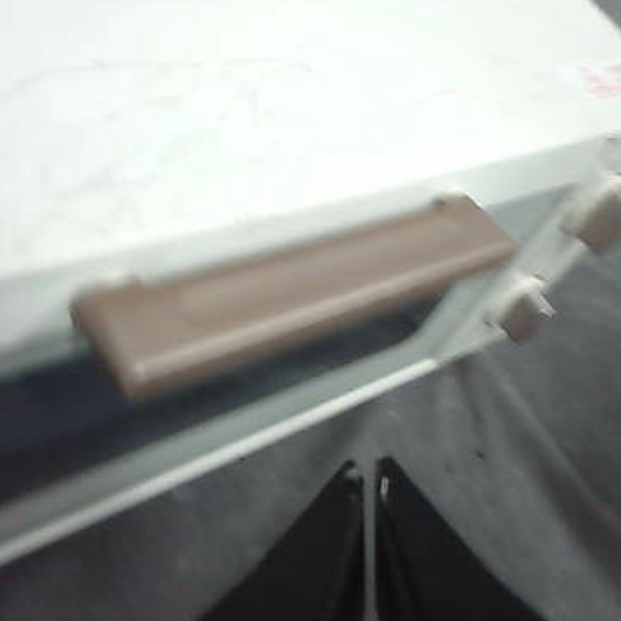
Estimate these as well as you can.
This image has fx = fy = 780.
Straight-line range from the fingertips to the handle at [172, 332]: seven centimetres.
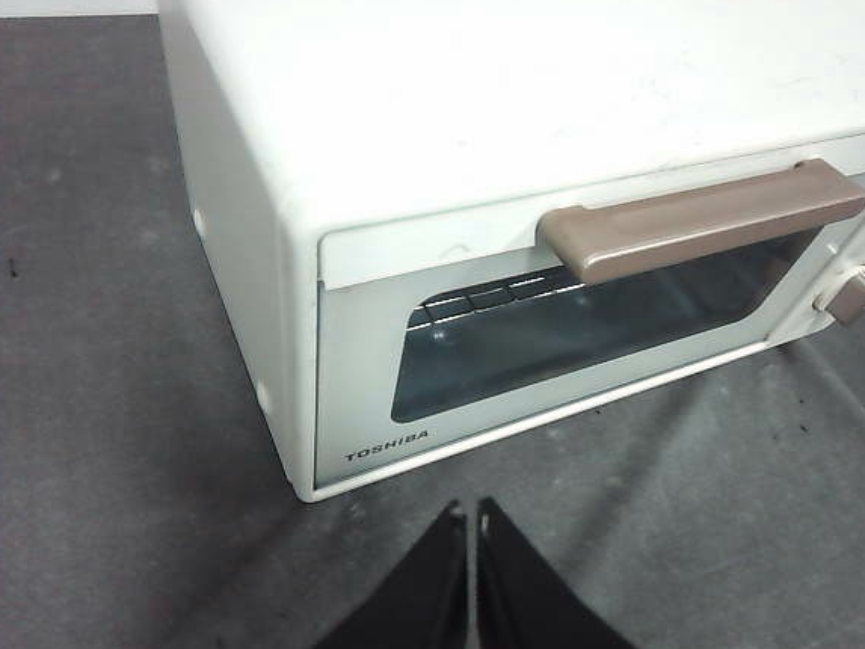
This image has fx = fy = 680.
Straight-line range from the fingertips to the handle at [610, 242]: eleven centimetres.
